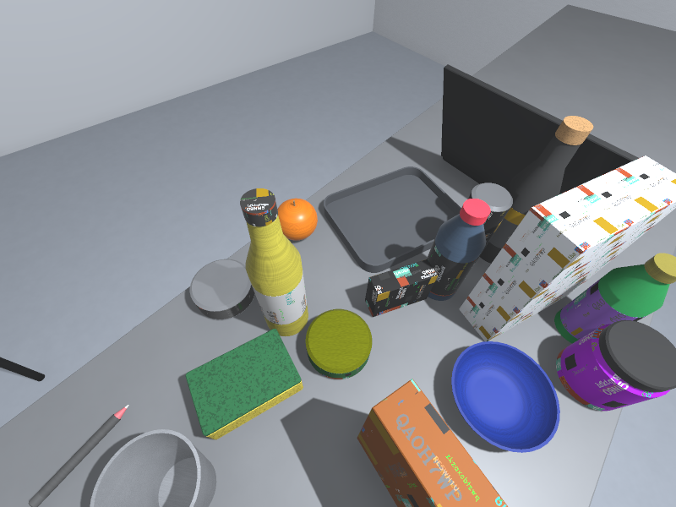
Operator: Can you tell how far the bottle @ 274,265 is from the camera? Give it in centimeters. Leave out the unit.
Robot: 32.2
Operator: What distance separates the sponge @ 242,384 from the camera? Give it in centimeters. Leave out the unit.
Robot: 37.2
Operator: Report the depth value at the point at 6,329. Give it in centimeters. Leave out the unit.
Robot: 140.7
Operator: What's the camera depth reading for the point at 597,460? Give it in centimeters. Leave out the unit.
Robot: 36.8
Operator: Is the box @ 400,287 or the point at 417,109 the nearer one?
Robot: box @ 400,287
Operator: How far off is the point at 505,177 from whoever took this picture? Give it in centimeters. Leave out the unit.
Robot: 55.9
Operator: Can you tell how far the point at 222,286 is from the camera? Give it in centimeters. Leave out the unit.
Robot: 45.2
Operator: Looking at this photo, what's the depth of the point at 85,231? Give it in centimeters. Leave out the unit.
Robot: 173.1
